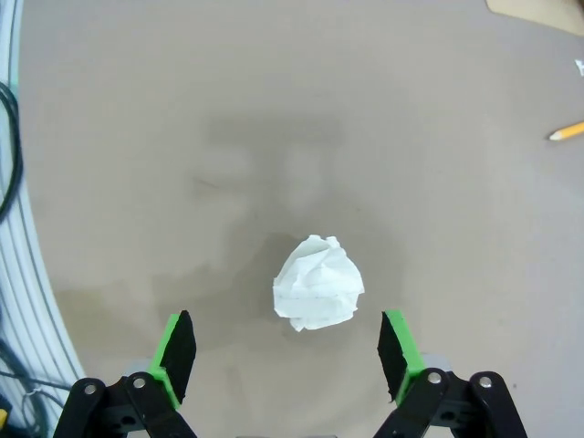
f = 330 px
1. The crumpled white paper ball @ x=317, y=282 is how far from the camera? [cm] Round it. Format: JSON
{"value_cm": 16}
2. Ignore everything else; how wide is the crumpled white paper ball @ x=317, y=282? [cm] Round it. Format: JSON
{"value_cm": 5}
